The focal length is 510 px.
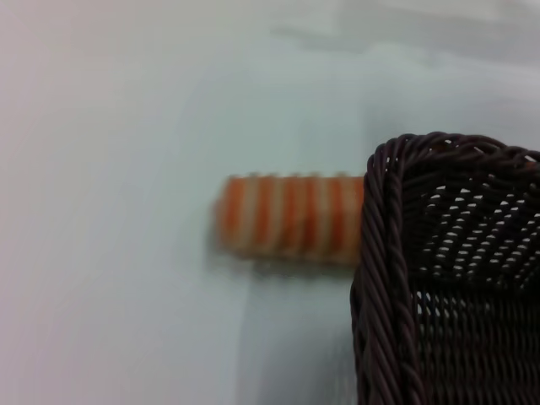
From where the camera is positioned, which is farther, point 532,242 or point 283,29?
point 283,29

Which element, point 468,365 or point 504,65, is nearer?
point 468,365

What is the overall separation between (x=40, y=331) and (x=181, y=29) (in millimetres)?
270

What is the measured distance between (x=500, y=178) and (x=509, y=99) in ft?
0.591

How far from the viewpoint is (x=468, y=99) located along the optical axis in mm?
423

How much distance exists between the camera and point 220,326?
1.015 feet

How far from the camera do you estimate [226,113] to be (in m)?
0.398

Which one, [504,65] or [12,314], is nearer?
[12,314]

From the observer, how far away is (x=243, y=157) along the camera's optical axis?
376 millimetres

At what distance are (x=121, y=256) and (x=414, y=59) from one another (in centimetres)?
29.4

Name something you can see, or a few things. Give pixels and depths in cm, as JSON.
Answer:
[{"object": "basket", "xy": [422, 278], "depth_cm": 31.9}, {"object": "bread", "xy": [287, 218], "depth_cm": 31.7}]

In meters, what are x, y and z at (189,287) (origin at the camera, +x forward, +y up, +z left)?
(0.321, -0.052, 0.047)

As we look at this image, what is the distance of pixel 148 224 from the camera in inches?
13.48

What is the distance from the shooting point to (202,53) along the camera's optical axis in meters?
0.430

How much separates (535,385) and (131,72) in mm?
353

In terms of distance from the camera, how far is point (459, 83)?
0.432 meters

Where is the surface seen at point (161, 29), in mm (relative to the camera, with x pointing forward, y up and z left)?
(440, 149, 87)

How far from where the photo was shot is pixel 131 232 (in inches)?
13.33
